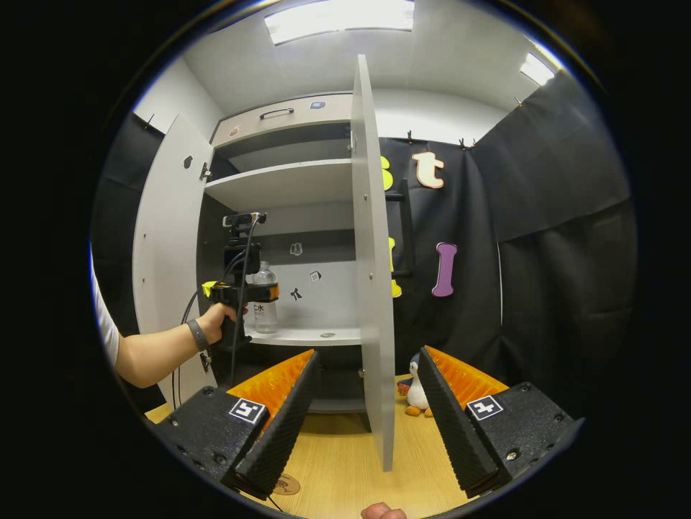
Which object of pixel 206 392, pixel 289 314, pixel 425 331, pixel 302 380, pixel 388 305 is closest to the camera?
pixel 206 392

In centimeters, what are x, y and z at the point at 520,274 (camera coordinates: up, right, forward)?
(-6.4, 86.1, 80.4)

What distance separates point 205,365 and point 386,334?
529mm

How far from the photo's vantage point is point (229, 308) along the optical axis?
0.336 metres

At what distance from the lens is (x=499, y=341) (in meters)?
0.935

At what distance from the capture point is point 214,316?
317mm

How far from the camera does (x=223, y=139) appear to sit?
0.506 metres

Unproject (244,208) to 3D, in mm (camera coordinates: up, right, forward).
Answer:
(223, -383, 733)

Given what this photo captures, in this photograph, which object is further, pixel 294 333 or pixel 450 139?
pixel 450 139

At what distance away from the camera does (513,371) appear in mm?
722

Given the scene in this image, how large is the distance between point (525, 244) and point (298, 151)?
1.080 meters

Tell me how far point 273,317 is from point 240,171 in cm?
63.8

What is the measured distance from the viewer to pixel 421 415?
404 millimetres

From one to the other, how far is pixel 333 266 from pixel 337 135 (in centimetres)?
48.3

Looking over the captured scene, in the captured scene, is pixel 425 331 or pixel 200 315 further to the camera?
pixel 425 331

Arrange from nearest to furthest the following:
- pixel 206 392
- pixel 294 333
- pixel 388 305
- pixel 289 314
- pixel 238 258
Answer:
1. pixel 206 392
2. pixel 388 305
3. pixel 238 258
4. pixel 294 333
5. pixel 289 314

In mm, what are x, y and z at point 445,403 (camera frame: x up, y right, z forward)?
(-78, 48, 74)

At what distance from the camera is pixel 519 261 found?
81.4 cm

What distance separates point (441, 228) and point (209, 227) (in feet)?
3.333

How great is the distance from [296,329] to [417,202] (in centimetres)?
86.8

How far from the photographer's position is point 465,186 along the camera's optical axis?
102.7 centimetres

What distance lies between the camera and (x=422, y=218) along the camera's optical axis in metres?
1.019

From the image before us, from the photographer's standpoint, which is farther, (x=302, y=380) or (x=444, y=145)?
(x=444, y=145)
